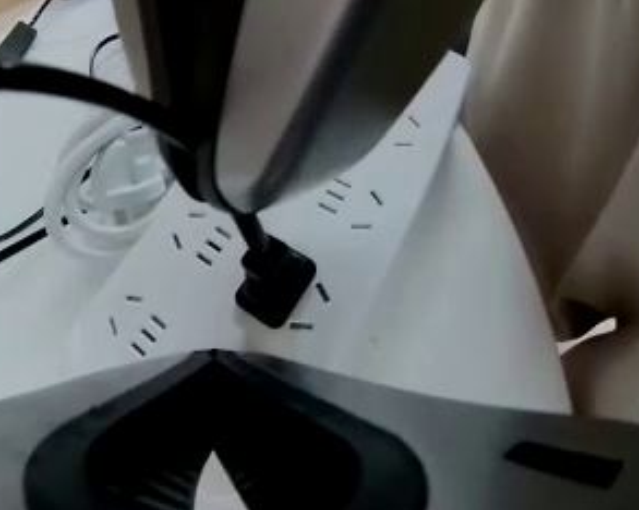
Input: Give the pixel coordinates of the power strip.
Output: (332, 221)
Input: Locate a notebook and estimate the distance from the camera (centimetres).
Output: No notebook in view, so I can't say.
